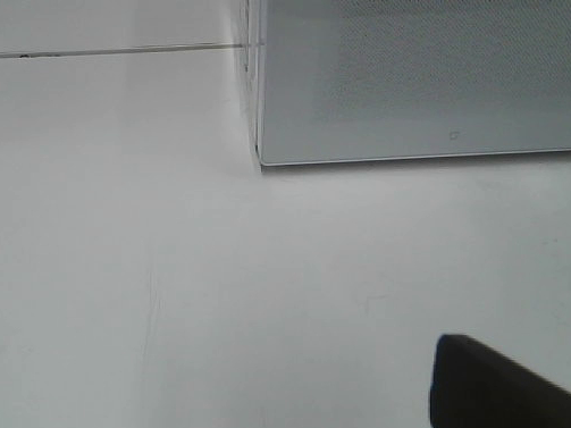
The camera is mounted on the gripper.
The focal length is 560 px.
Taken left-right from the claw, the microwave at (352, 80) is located 12.3 cm right.
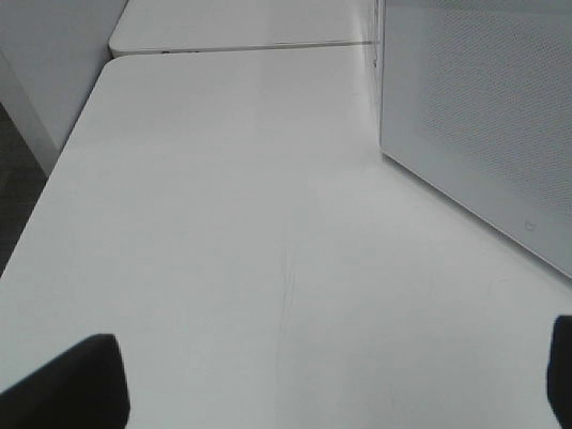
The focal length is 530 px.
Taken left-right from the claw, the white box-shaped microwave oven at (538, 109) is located 14.4 cm right.
